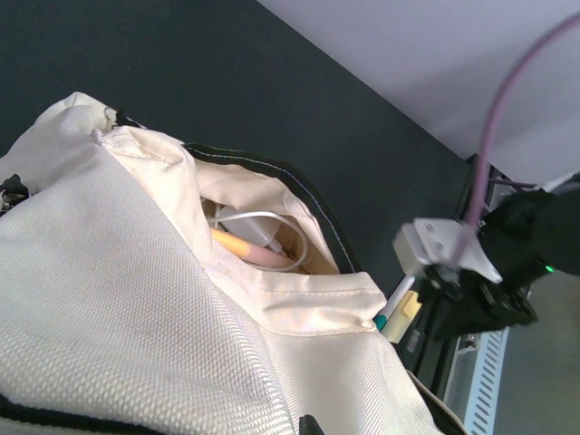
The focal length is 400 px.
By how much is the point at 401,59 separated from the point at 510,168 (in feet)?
1.009

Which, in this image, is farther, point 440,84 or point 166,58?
point 440,84

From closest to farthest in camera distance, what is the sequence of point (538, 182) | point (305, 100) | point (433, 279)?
point (433, 279) → point (305, 100) → point (538, 182)

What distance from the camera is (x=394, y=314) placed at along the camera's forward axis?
18.35 inches

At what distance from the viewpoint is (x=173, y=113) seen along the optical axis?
20.64 inches

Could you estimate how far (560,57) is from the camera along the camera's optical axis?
2.122 ft

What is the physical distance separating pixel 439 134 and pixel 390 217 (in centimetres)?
31.7

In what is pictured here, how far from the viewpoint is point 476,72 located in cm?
71.2

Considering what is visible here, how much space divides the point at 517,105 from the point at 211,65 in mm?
546

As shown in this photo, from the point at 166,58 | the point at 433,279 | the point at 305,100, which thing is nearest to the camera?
the point at 433,279

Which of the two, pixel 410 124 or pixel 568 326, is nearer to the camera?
pixel 568 326

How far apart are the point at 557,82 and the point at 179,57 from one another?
62.6 centimetres

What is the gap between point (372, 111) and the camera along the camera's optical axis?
0.745 metres

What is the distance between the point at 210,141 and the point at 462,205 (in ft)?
1.464

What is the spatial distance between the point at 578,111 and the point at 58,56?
81.4 centimetres

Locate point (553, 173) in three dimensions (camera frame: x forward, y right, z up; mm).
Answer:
(752, 505, 84)

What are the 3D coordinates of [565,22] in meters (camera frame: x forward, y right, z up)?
(0.608, 0.426, 0.302)

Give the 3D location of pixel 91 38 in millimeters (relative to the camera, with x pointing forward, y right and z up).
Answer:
(542, -274, 247)

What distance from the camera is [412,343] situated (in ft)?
1.512

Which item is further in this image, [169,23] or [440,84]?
[440,84]

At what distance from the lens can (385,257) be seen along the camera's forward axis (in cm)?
53.4

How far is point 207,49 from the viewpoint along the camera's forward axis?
25.15 inches

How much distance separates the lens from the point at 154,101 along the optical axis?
0.521 m
